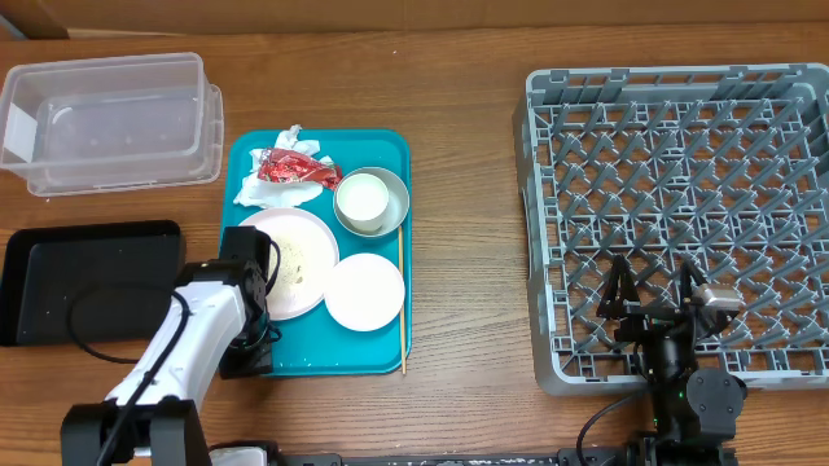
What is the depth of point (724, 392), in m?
0.587
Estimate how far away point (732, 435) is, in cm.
57.2
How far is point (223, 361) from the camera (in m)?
0.756
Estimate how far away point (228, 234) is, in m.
0.711
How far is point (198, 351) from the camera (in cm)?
50.7
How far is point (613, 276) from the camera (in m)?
0.735
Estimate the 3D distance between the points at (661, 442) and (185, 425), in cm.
49.5
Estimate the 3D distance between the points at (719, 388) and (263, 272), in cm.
51.7
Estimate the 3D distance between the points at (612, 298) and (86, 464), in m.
0.579
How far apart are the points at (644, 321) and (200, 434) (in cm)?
48.3
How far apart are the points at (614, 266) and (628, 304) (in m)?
0.073
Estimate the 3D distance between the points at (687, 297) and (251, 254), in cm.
54.6
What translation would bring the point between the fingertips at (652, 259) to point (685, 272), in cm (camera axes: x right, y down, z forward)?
4.5, 1.7, 0.6
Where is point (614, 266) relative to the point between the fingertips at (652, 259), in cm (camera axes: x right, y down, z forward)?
-5.1, 0.8, -1.1
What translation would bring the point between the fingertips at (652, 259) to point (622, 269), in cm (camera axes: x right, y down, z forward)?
-4.9, 1.1, -3.3
